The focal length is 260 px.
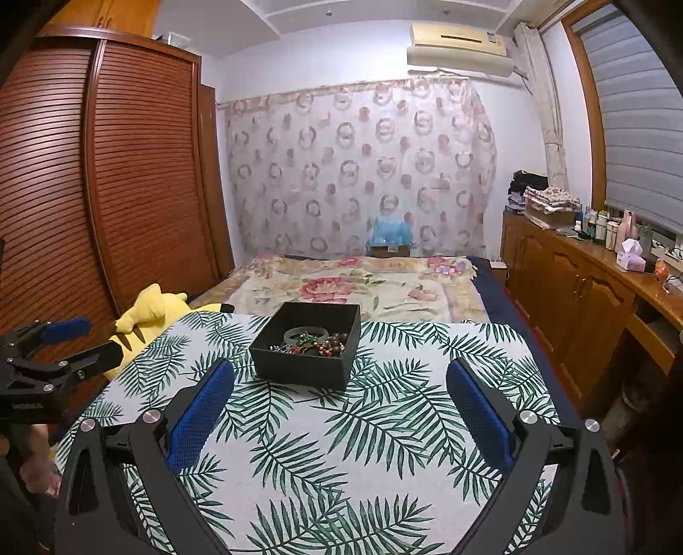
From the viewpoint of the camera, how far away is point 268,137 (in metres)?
1.945

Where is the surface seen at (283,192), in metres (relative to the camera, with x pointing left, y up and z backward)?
(0.486, 0.826, -2.129)

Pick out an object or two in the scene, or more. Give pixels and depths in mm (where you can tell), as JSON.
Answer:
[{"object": "palm-leaf tablecloth", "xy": [384, 427], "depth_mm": 263}, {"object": "yellow plush toy", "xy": [149, 316], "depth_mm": 656}, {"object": "black open box", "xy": [305, 363], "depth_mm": 310}, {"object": "grey-green bangle", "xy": [305, 333]}, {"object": "slatted wardrobe", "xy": [106, 170]}]

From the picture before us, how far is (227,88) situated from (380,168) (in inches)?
67.15

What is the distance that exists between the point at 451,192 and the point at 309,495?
84.13 inches

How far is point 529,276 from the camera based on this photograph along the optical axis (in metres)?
1.472

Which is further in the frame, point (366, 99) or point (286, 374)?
point (366, 99)

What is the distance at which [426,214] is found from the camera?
6.571ft

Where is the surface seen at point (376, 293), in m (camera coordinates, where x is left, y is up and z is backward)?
(-0.163, -0.022, -1.184)

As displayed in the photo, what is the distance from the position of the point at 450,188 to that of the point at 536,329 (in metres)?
1.244

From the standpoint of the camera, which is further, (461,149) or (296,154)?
(296,154)

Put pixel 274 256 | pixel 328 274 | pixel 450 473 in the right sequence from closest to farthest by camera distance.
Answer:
pixel 450 473 < pixel 328 274 < pixel 274 256

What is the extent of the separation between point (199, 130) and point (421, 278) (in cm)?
147.4

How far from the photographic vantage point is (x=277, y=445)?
24.8 cm

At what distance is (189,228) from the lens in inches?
47.28

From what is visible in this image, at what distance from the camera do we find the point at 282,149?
1.977m

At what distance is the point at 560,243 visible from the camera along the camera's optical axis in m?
1.076

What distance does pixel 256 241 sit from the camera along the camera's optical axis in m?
2.372
